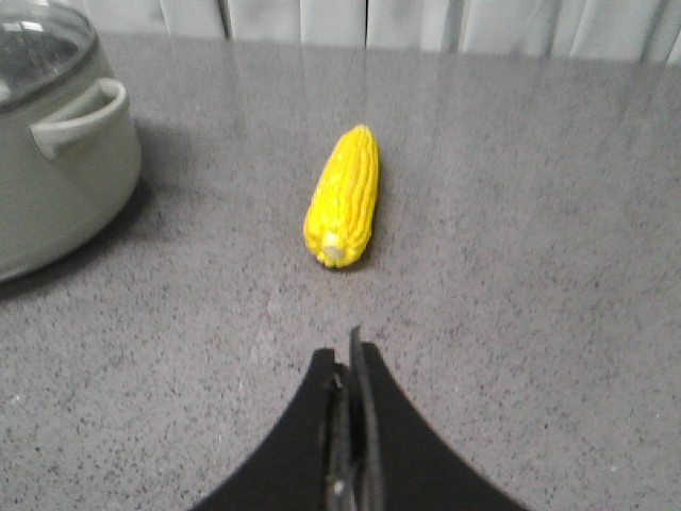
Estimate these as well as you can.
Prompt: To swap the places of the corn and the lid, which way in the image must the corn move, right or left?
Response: left

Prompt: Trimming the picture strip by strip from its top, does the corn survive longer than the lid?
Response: yes

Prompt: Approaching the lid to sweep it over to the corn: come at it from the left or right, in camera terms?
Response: left

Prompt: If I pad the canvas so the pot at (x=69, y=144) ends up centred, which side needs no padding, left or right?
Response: right

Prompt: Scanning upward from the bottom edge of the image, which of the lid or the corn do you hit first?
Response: the corn

